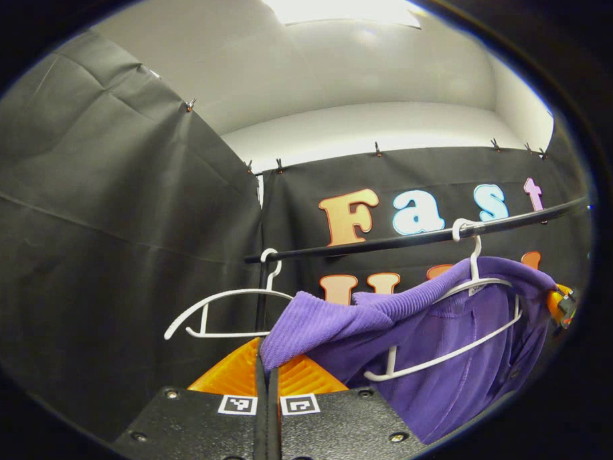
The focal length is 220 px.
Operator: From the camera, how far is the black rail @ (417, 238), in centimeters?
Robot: ~26.6 cm.
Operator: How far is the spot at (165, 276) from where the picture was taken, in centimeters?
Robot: ~43.9 cm.
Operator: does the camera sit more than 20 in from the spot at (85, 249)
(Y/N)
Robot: N.
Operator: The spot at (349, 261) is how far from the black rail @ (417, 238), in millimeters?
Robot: ~616 mm.
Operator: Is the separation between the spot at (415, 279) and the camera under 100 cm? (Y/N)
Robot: Y.
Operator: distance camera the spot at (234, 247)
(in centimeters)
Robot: ~78.9 cm.
